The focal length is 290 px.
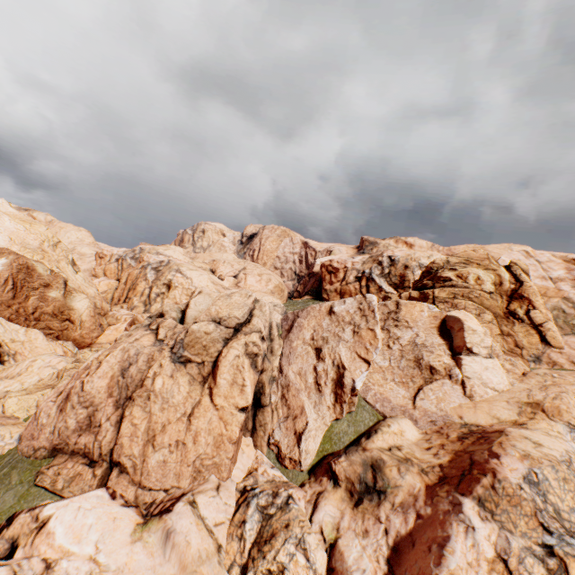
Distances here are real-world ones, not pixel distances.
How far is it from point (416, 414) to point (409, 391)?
1166mm

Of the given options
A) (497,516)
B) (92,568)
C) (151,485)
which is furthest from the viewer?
(151,485)

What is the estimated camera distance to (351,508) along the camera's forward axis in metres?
9.90

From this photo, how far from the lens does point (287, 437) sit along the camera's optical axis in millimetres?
12844

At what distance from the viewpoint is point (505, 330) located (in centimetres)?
1664

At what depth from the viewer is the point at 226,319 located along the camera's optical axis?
1481cm

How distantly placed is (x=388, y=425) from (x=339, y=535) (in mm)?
4602

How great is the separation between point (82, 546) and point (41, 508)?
87.6 inches

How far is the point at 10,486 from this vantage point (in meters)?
12.5

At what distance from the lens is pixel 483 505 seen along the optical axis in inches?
306

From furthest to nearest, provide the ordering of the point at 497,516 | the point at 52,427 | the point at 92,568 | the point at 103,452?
the point at 52,427 → the point at 103,452 → the point at 92,568 → the point at 497,516

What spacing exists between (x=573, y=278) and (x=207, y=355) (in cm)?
2164

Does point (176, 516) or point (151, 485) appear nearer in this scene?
point (176, 516)

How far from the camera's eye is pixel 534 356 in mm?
15914

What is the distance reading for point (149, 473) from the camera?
11867 millimetres

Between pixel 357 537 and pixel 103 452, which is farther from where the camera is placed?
pixel 103 452

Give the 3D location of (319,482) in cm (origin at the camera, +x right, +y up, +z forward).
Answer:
(125, -765, 1125)

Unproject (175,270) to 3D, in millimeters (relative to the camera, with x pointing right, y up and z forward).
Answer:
(-23283, 3460, 59844)

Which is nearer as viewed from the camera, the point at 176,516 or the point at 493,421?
the point at 176,516

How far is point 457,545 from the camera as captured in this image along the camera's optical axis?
22.9 feet

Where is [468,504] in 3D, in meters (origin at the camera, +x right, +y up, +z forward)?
(4.97, -5.96, 7.89)

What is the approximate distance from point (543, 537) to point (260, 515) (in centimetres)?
797

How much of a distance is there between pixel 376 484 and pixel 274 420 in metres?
5.12
